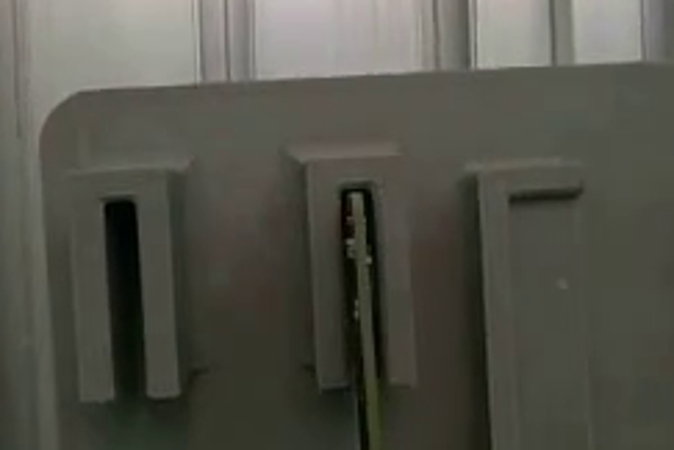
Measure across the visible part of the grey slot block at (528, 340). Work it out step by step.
Real span: about 1.8 cm
Endpoints: (486, 343), (589, 337)
Apparent span = sqrt((589 - 486)^2 + (343 - 337)^2) = 103 px
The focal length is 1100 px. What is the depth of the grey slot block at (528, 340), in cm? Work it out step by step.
Depth = focal length * real span / apparent span = 1100 * 1.8 / 103 = 19.2 cm
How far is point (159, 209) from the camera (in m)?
0.166
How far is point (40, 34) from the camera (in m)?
0.195
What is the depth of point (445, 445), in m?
0.190
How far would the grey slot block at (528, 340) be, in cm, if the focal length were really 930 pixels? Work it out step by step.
Depth = focal length * real span / apparent span = 930 * 1.8 / 103 = 16.3 cm
